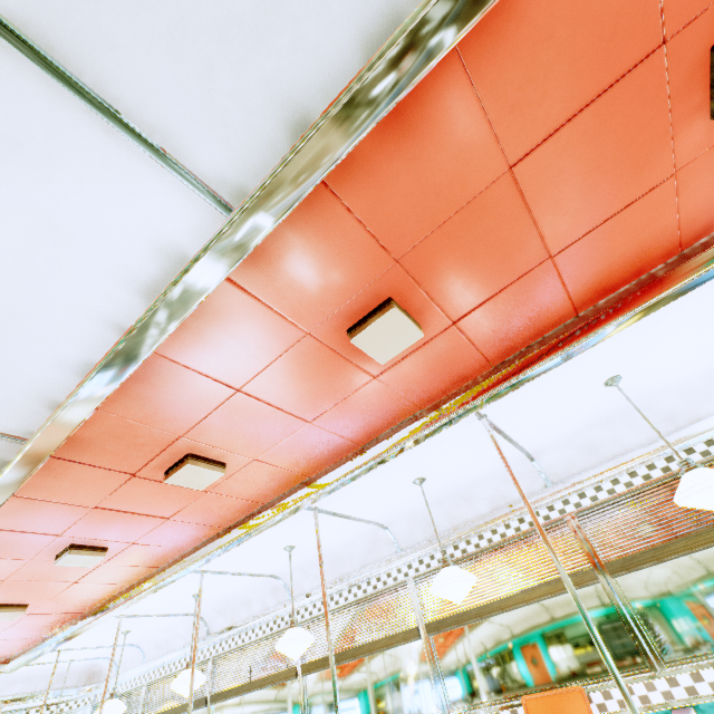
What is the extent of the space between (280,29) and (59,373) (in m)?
1.87

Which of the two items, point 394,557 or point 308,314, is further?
point 394,557

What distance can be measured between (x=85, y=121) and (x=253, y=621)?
6.48 m

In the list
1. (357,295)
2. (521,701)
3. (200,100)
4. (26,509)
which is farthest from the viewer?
(521,701)

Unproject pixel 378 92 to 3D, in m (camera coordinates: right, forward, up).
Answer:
(0.07, 1.17, 0.87)

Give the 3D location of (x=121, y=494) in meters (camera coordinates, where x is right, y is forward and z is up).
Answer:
(-2.02, 3.05, -1.18)

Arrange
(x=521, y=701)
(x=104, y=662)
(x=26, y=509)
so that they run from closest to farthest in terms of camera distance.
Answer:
(x=26, y=509) < (x=521, y=701) < (x=104, y=662)

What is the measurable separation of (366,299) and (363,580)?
13.7 feet

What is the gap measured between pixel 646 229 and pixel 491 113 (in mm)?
1295

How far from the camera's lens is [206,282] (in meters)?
1.55

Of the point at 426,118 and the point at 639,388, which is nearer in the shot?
the point at 426,118

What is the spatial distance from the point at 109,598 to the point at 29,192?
5802 millimetres

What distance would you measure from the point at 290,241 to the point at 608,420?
11.6 feet

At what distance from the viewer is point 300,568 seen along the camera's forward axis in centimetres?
512

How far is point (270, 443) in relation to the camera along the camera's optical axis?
292cm

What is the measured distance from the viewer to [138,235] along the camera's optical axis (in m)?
1.44

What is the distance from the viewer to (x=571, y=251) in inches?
81.7

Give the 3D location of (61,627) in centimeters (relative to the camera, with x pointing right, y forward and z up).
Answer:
(-451, 545, -413)

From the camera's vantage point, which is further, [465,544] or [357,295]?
[465,544]

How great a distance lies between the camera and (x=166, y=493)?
317 centimetres

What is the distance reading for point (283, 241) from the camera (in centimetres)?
170

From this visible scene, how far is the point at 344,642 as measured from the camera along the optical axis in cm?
450

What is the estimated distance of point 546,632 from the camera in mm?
3375
